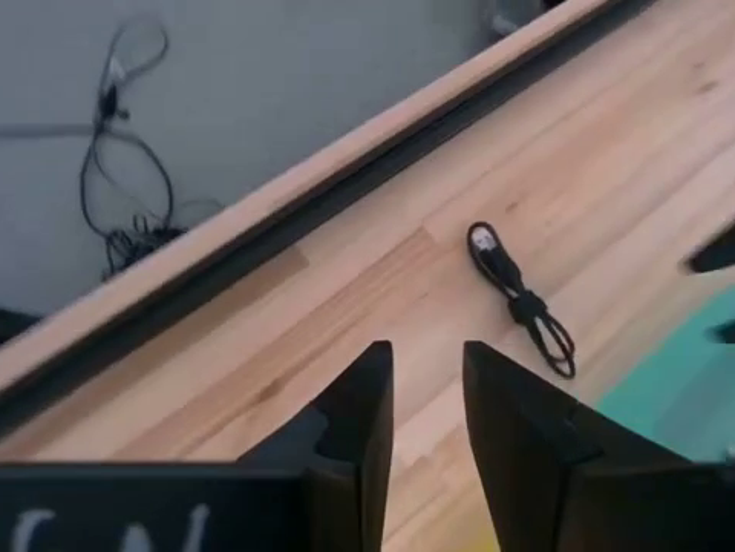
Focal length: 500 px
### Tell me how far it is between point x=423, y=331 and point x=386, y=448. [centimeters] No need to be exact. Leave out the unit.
24

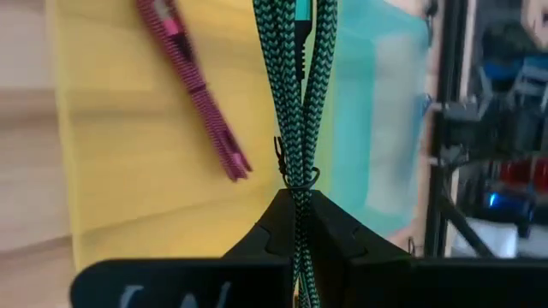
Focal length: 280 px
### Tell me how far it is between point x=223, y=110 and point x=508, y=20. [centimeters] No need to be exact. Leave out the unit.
184

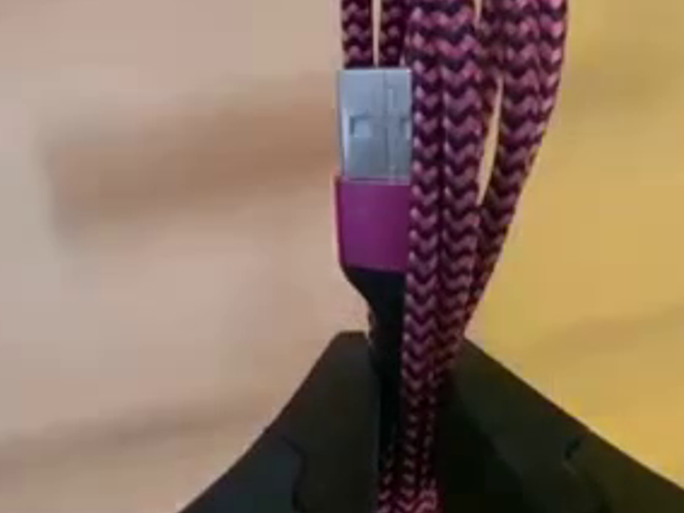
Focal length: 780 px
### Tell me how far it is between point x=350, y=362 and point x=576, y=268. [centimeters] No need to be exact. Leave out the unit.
19

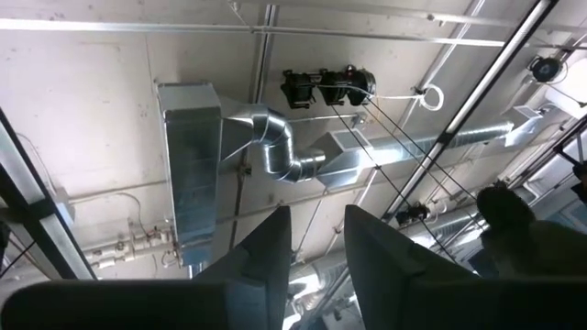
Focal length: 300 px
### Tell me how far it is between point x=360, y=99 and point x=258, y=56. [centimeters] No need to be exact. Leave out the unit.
92

